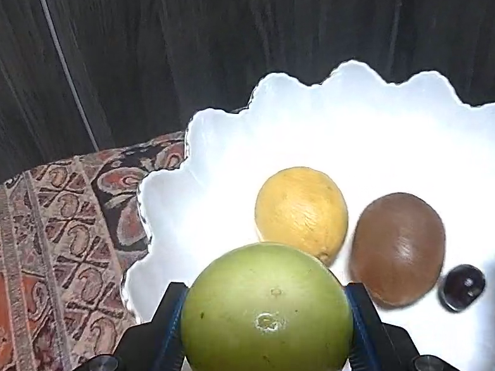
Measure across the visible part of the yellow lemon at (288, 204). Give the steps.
Actual size ≈ 5.4 cm
Opposite edges: (257, 193), (347, 227)
Size in the image = √((347 - 257)² + (227 - 193)²) = 96 px
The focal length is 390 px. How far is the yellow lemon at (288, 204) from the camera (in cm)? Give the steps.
Distance = focal length · actual size / size in the image = 390 · 5.4 / 96 = 21.9 cm
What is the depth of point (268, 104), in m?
0.27
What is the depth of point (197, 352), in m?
0.09
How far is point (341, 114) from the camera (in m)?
0.28
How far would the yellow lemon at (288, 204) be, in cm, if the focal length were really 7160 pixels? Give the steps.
Distance = focal length · actual size / size in the image = 7160 · 5.4 / 96 = 402.8 cm
